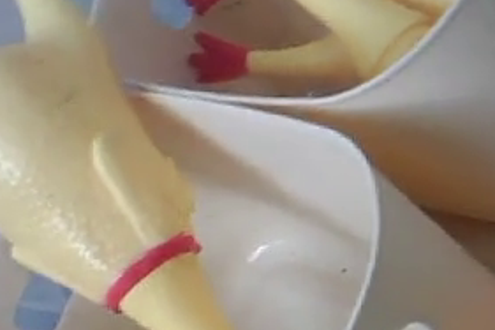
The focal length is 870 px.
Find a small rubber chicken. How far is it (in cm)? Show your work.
Location: (29, 122)
Edges: (13, 251), (168, 157)
Size in pixels = √((168 - 13)² + (251 - 157)²) = 181 px
True size ≈ 8.0 cm
Distance from the camera = focal length · true size / size in pixels = 870 · 8.0 / 181 = 38.5 cm
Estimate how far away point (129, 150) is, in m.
0.371
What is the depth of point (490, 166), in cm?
35.9
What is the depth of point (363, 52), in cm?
40.3
